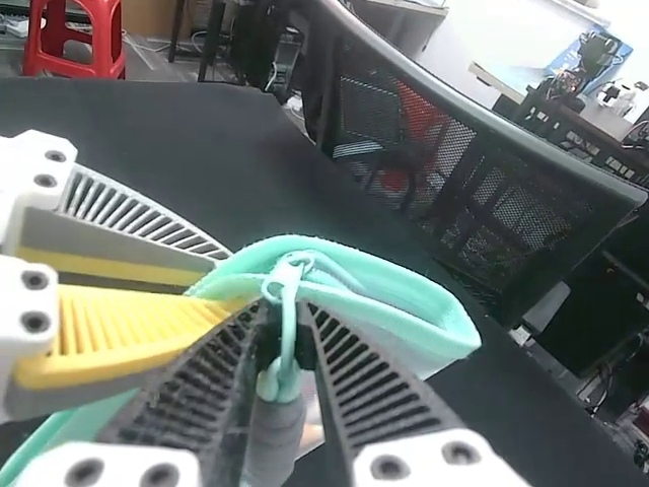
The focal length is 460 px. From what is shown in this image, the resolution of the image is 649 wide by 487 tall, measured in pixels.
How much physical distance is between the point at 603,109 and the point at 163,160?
139.4 centimetres

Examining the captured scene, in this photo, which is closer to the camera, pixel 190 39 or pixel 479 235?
pixel 479 235

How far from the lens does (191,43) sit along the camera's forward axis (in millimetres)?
2215

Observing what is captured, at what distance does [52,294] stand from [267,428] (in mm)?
67

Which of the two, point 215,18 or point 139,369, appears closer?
point 139,369

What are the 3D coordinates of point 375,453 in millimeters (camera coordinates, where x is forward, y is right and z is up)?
(82, 10, -38)

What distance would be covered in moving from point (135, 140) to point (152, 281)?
1.372 ft

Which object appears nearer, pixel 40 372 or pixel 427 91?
pixel 40 372

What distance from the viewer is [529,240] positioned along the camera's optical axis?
64.9cm

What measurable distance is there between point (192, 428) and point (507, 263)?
26.72 inches

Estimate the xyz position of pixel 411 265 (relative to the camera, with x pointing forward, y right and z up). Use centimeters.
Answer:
(53.9, 10.9, -3.3)

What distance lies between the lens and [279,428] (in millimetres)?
131

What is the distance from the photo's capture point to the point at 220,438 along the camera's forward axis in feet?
0.268

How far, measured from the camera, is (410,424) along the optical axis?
0.090m

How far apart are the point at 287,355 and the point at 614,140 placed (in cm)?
138.2

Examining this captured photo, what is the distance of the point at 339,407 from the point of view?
95mm

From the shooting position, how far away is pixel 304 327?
0.118 metres

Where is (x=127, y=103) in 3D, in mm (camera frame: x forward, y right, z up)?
(582, -241, 168)

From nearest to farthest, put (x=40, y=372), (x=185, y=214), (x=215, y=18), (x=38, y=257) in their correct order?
(x=40, y=372) < (x=38, y=257) < (x=185, y=214) < (x=215, y=18)

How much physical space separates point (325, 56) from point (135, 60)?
1522 mm

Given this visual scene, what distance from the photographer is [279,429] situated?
0.131 metres

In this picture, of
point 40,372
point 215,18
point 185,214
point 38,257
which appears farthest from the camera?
point 215,18

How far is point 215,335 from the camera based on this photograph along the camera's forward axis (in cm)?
10.9
